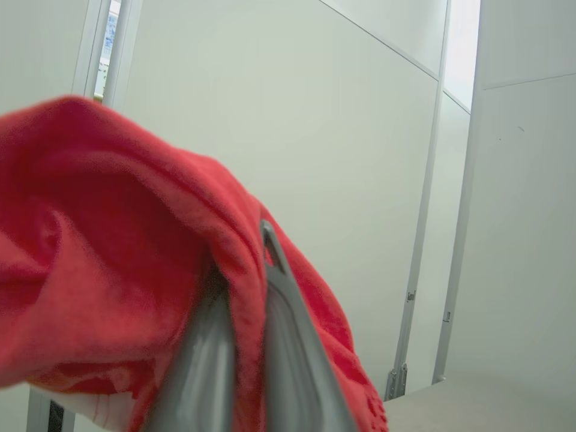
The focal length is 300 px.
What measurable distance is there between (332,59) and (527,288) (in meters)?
0.811

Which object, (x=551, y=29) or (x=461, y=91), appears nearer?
(x=551, y=29)

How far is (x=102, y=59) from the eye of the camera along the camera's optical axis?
1.403 ft

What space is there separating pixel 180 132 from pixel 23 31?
0.875 ft

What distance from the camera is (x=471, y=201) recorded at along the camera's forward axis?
0.972 meters

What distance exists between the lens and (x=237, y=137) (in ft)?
1.983

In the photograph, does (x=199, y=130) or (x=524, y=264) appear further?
(x=524, y=264)

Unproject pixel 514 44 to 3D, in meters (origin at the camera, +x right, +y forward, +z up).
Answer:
(0.677, 0.916, 0.515)

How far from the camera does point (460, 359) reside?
0.946 meters

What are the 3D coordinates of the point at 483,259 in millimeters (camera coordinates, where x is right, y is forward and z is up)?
(582, 936, -130)

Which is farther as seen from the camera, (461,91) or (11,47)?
(461,91)

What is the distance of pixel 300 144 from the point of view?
0.713 m

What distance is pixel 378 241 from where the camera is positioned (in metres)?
0.960

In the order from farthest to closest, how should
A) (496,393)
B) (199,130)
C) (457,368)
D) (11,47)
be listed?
(457,368), (496,393), (199,130), (11,47)

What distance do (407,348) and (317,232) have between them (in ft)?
2.284

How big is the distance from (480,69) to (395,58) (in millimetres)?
303

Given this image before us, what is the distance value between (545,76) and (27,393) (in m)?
1.394

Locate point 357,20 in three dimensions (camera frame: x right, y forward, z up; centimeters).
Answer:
(17.9, 77.2, 50.9)

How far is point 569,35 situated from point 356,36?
0.583 m

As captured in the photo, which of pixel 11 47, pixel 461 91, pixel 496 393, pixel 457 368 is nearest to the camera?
pixel 11 47

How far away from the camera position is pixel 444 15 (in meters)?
1.077

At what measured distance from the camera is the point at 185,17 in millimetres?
503

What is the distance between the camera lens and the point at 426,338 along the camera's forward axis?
1110 millimetres
